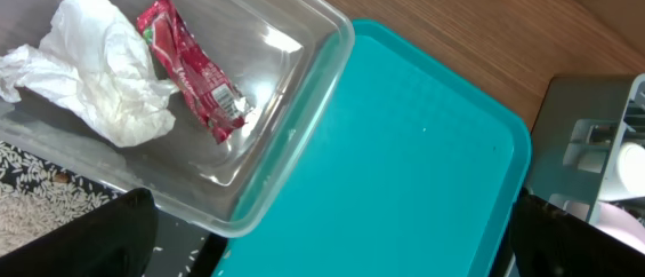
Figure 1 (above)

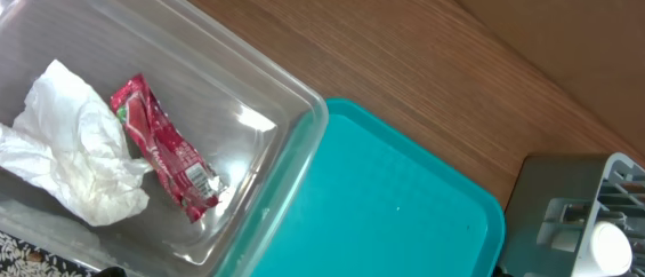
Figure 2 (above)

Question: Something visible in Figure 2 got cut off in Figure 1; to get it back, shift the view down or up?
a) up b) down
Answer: a)

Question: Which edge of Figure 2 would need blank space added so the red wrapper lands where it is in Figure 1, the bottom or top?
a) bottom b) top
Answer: a)

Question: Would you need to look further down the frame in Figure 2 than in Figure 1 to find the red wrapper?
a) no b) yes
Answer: b)

